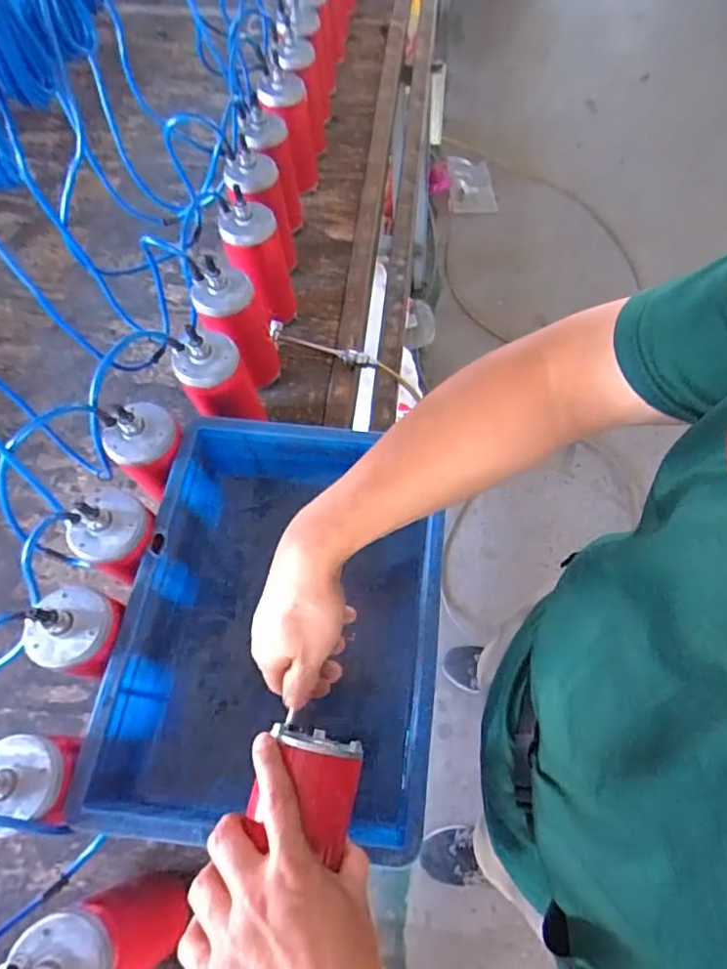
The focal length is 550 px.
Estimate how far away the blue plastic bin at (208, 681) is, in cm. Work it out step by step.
Opposite edges: (203, 418), (203, 846)
Real span ≈ 46.0 cm
Span in the image = 846 - 418 = 428 px
Depth = focal length * real span / span in the image = 550 * 46.0 / 428 = 59.1 cm
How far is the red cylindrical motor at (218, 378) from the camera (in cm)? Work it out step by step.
Opposite edges: (188, 324), (236, 418)
Real span ≈ 13.1 cm
Span in the image = sqrt((236 - 188)^2 + (418 - 324)^2) = 106 px
Depth = focal length * real span / span in the image = 550 * 13.1 / 106 = 68.0 cm
